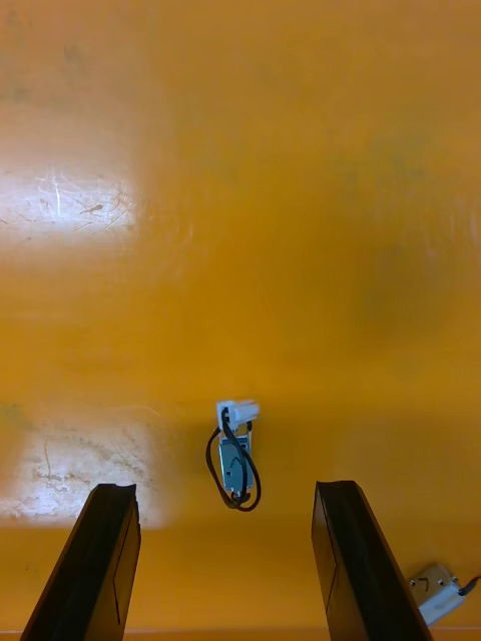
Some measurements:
Question: From the spot at pixel column 129, row 349, how far is the spot at pixel column 157, row 425? (in inches)
Answer: 1.2 in

Question: what's the real distance the spot at pixel column 231, row 248 to the spot at pixel column 365, row 572
(in inches)
Answer: 3.5 in

Question: How far into the scene is the spot at pixel column 365, row 572, counting from the camera? (in inches)
Answer: 2.9 in

